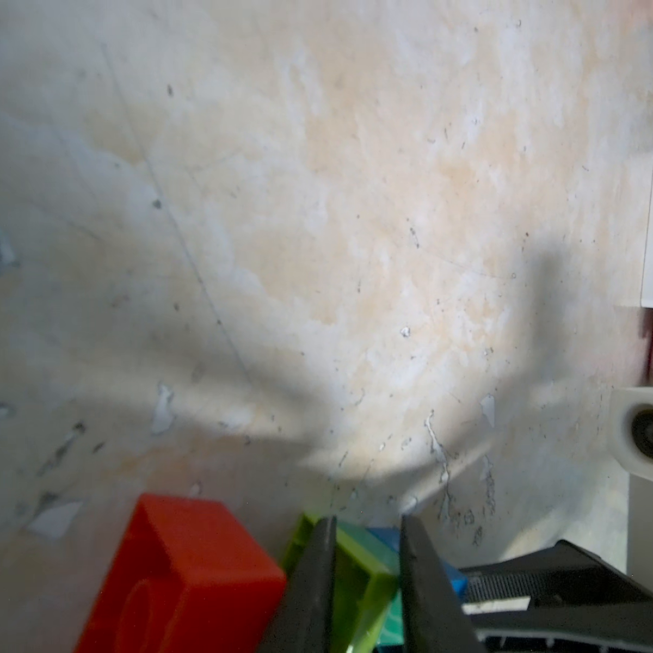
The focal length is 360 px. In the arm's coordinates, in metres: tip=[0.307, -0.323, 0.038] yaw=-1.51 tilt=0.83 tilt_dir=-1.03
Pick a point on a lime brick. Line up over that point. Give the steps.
Lime brick: pixel (370, 589)
Where the gripper would land: (371, 535)
Offset right in the picture ≈ -0.009 m
Offset up in the picture ≈ -0.003 m
Picture right, in the arm's axes = (cos(yaw), sin(yaw)) = (cos(-1.51), sin(-1.51)) = (0.061, -0.998)
Picture up, in the arm's axes = (-sin(yaw), cos(yaw)) = (0.998, 0.061)
Move = offset right × picture right + offset up × picture up = -0.009 × (0.061, -0.998) + (-0.003) × (0.998, 0.061) = (-0.004, 0.009) m
Target = tip + move = (0.307, -0.323) + (-0.004, 0.009) = (0.303, -0.314) m
Distance to move = √((-0.004)² + 0.009²) = 0.010 m
Lined up before moving (within 0.02 m)? 0.010 < 0.02, so yes
